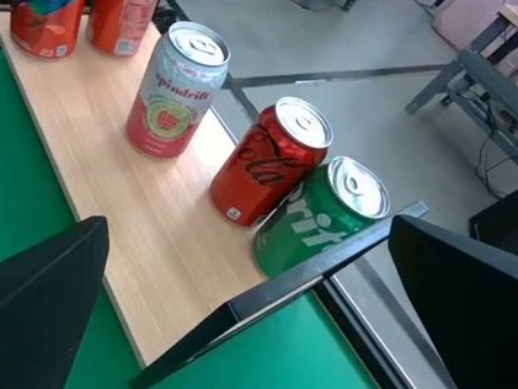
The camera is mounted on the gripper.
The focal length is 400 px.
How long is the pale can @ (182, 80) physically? 12.8 cm
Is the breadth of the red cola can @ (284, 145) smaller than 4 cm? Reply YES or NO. NO
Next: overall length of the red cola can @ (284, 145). 12.8 cm
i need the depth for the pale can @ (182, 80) 32.2 cm
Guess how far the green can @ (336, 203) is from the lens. 28.8 cm
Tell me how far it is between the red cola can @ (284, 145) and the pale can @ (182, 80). 9.7 cm
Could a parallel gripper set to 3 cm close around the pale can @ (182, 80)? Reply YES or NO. NO
